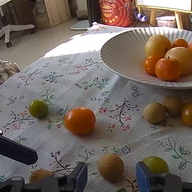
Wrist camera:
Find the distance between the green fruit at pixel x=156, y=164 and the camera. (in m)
Roughly 0.165 m.

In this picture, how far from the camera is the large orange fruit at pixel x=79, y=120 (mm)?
Depth: 217 mm.

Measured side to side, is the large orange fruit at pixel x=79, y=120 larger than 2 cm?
yes

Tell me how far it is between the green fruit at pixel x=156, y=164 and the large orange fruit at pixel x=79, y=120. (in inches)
approx 3.9 in

